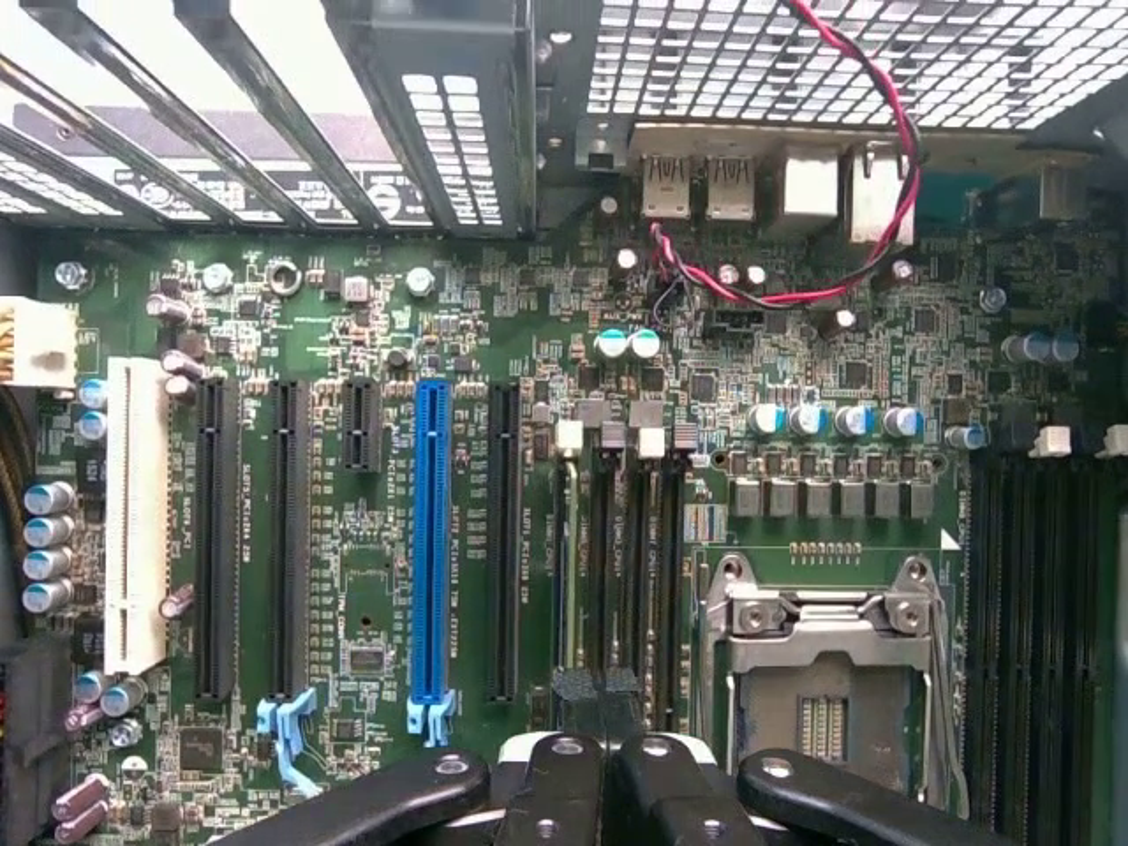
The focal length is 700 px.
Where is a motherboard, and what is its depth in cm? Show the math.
Location: (413, 489)
Edges: (68, 539), (973, 505)
Apparent span = √((973 − 68)² + (539 − 505)²) = 906 px
True span ≈ 27.2 cm
Depth = focal length × true span / apparent span = 700 × 27.2 / 906 = 21.0 cm
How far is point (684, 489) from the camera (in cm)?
20.6
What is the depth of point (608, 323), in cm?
20.8
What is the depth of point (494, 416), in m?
0.197
